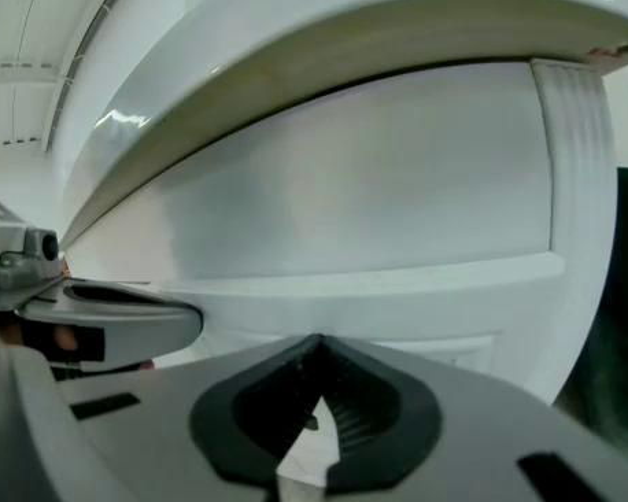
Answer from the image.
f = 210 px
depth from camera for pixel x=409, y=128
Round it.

0.08 metres

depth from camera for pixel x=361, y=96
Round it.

0.09 metres

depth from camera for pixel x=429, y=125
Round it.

0.07 metres

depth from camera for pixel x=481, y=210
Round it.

0.07 metres

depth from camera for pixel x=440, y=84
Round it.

0.07 metres

